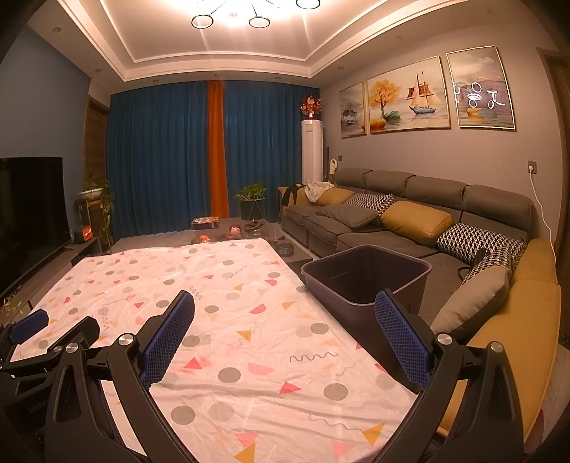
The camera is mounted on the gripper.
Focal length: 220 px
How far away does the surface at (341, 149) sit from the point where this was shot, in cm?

Approximately 314.7 centimetres.

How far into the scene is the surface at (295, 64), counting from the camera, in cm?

270.8 centimetres.

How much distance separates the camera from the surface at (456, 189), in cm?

135.5 centimetres from the camera.

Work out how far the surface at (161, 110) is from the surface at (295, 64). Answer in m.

Around 2.210 metres, point to point.

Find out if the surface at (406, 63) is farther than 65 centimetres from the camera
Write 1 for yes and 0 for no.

1

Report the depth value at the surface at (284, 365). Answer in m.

I'd say 0.278 metres.

